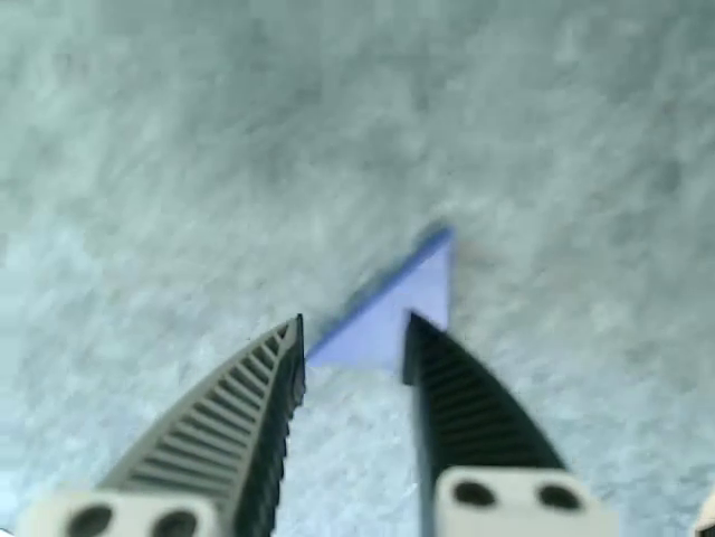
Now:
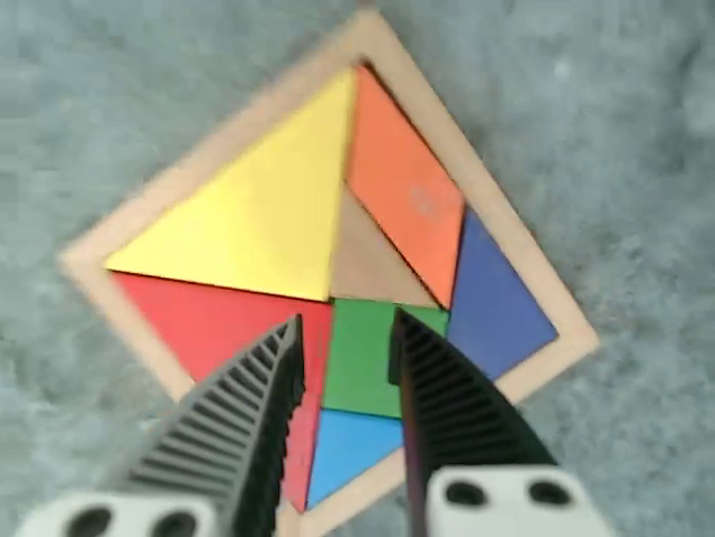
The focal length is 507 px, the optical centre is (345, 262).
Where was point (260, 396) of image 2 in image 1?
on the gripper
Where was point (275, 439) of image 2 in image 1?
on the gripper
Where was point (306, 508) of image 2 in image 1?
out of view
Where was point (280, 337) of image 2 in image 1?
on the gripper
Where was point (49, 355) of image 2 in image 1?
out of view
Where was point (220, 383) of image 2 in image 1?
on the gripper
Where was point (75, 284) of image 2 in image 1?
out of view
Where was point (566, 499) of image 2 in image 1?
on the gripper
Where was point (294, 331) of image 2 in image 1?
on the gripper
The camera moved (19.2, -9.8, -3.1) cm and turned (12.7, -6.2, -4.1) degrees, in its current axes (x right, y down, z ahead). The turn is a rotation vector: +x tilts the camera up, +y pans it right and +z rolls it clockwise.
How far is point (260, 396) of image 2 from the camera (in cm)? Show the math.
In image 1: it moves with the camera, so can't triangulate
Depth by eye ≈ 9.9 cm
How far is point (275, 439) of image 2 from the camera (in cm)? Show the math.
In image 1: it moves with the camera, so can't triangulate
Depth by eye ≈ 9.8 cm
